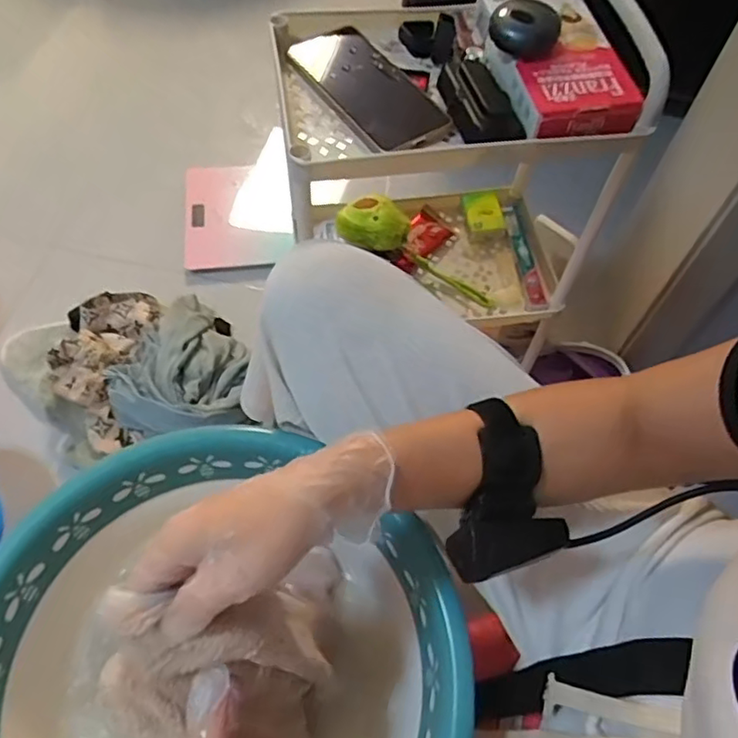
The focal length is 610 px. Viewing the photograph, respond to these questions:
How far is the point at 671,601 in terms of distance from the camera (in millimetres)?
398

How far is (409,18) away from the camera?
0.586 m

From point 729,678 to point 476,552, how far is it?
13.5 centimetres

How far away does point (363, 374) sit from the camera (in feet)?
1.469

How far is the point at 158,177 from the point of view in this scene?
138.4 centimetres

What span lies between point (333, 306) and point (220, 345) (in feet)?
1.720

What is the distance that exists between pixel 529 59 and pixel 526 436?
1.147 feet

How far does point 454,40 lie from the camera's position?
23.01 inches

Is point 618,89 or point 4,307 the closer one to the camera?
point 618,89

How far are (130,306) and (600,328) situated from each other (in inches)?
42.27

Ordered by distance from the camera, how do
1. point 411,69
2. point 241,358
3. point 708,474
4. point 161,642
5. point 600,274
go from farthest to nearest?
point 600,274 > point 241,358 > point 411,69 > point 708,474 > point 161,642

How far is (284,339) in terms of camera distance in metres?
0.483

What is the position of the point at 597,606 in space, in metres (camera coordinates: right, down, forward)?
(0.164, 0.170, 0.439)

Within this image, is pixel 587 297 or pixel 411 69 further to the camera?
pixel 587 297

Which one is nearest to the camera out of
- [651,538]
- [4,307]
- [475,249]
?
[651,538]

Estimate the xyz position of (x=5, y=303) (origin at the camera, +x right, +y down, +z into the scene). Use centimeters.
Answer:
(-68.1, -12.2, 115.1)

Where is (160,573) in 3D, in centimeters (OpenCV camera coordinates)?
(-10.6, 10.3, 31.0)

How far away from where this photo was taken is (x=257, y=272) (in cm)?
108.7

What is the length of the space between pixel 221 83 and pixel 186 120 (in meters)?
0.116

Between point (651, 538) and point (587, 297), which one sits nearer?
point (651, 538)

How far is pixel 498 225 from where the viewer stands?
0.801 meters

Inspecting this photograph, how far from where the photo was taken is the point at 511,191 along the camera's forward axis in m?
0.802

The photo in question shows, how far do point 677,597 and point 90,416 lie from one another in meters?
0.764
